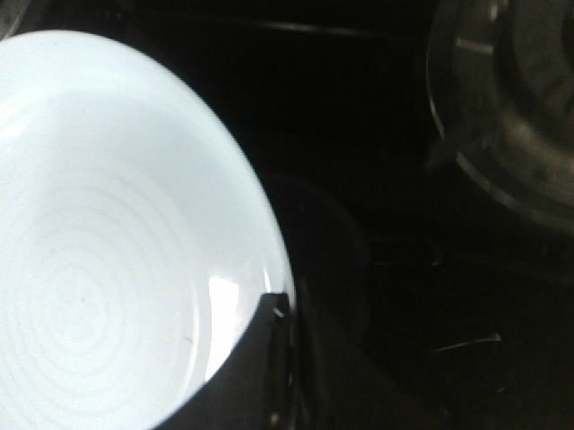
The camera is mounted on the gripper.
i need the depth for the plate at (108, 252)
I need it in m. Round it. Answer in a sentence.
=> The distance between the lens and the plate at (108, 252) is 0.14 m.
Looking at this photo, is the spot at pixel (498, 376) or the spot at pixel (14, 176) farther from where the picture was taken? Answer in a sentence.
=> Of the two, the spot at pixel (498, 376) and the spot at pixel (14, 176), the farther is the spot at pixel (498, 376).
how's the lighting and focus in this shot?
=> dim and a bit blurry
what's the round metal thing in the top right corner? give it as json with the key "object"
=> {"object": "stove burner"}
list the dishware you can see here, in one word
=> plate
